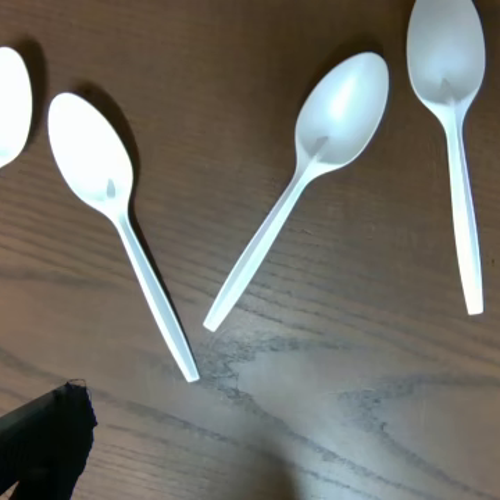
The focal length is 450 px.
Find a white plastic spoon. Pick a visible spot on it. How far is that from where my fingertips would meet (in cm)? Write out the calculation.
Where the fingertips would meet: at (292, 410), depth ≈ 9.5 cm
White plastic spoon: at (339, 118), depth ≈ 22.4 cm
Forward = object depth - fingertip depth = 22.4 - 9.5 = 12.9 cm
Right of the fingertips ≈ 2.2 cm
Down from the fingertips ≈ -9.9 cm
Total distance = √(forward² + right² + down²) = √(12.9² + 2.2² + (-9.9)²) = 16.4 cm
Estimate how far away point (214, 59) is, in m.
0.233
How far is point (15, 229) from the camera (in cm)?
25.3
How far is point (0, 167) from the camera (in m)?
0.248
